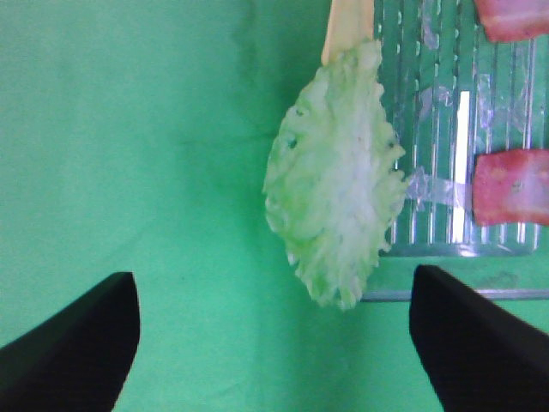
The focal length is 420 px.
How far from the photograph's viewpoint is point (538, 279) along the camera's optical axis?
0.262 metres

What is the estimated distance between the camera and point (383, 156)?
0.232 m

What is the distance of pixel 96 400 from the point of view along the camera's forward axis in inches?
3.71

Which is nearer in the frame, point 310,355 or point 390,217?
point 390,217

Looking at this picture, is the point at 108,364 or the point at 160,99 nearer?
the point at 108,364

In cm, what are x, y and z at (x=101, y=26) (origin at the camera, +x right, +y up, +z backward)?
(-9.5, 8.9, -23.7)

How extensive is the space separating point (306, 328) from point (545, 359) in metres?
0.197

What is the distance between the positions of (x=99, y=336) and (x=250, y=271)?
162mm

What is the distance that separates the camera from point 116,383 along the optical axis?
0.104 metres

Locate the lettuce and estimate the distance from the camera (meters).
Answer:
(339, 184), 0.187 meters

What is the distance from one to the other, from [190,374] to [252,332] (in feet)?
0.152

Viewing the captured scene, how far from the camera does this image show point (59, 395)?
0.257ft

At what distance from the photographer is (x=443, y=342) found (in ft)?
0.336

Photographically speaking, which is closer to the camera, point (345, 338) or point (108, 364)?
point (108, 364)

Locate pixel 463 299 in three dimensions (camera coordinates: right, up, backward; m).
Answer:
(0.043, -0.025, -0.097)

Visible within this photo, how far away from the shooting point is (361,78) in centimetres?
18.4

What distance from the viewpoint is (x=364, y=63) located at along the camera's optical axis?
184mm

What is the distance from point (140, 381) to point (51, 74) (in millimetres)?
188
